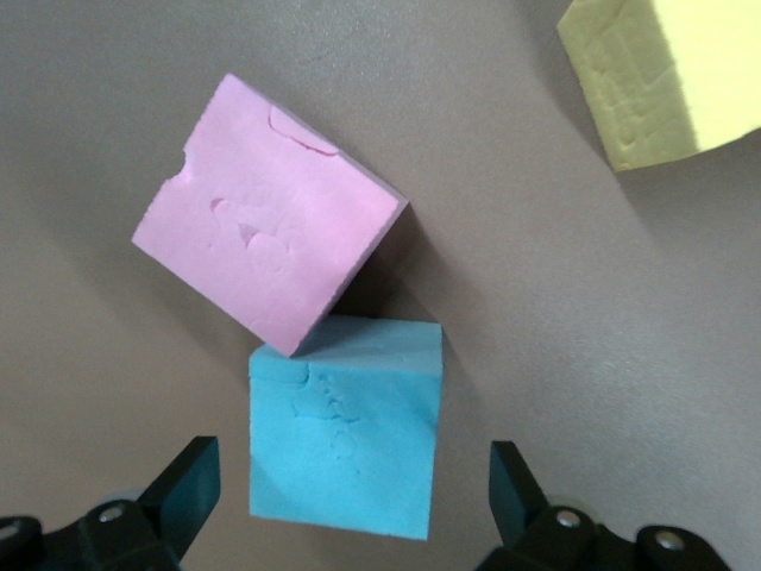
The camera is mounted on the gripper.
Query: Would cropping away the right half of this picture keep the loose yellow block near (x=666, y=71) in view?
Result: no
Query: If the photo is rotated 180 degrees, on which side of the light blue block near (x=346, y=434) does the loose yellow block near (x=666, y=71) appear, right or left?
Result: left
